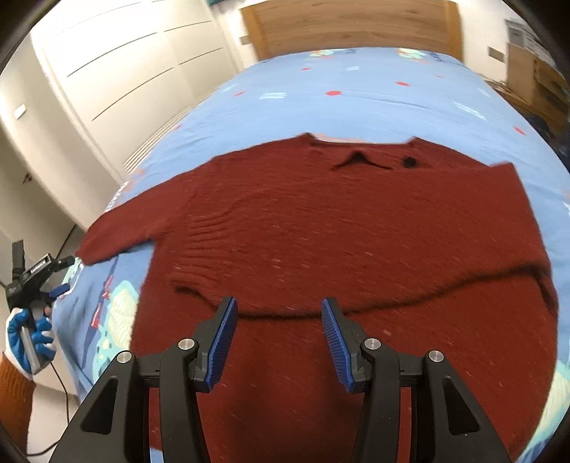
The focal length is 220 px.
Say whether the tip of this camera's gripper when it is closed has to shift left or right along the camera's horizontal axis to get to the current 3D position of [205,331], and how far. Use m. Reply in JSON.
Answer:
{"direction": "left", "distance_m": 0.032}

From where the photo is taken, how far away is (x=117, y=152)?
2.594ft

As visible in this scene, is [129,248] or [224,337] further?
[129,248]

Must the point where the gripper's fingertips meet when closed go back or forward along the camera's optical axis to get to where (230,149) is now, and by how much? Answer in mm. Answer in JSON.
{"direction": "forward", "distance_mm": 284}

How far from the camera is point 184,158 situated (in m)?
0.47

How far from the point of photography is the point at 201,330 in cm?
8.1

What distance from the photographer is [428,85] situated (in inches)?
17.31

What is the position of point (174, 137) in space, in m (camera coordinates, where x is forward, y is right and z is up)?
(0.610, -0.353, 0.350)

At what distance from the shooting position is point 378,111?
0.37m

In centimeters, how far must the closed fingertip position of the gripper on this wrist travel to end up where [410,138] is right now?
34.6

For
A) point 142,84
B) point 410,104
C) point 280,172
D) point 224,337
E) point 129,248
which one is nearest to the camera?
point 224,337

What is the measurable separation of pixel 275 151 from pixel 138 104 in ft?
3.56

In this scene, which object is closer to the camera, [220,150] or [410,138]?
[410,138]

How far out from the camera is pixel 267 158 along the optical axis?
309 mm

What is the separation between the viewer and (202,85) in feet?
3.95

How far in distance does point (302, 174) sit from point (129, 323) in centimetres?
31.1

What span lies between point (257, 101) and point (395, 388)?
0.71m

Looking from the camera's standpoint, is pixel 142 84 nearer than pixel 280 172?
No

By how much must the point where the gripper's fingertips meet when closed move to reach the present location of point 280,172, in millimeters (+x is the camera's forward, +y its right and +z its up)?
(152, -2, 130)

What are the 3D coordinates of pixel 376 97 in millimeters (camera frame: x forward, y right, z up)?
(416, 234, 356)

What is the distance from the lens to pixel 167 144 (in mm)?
598

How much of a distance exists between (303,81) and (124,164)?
2.997ft

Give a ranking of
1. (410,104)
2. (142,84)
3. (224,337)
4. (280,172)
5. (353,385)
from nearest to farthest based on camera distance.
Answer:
(353,385) → (224,337) → (280,172) → (410,104) → (142,84)

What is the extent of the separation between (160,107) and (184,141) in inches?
30.07

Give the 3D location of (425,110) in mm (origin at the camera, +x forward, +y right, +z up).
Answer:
(345, 322, 295)

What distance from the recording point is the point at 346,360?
0.222 ft

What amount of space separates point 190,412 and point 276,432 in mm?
109
